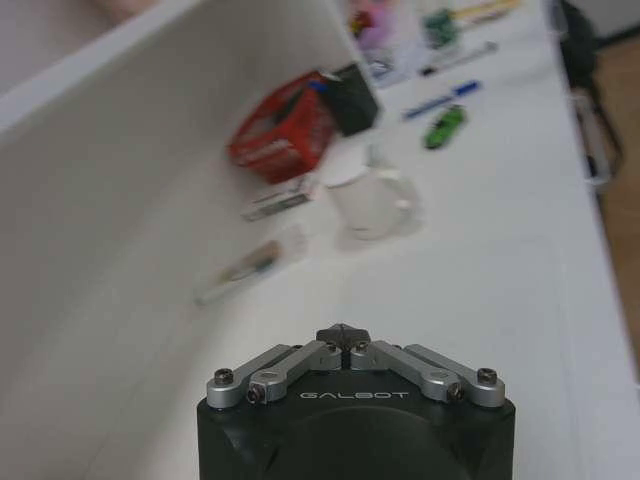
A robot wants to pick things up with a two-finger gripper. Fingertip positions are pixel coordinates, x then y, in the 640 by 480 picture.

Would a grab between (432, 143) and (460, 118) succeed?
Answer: No

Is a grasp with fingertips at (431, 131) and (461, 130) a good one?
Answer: Yes

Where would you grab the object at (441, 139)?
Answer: [[421, 136], [471, 128]]

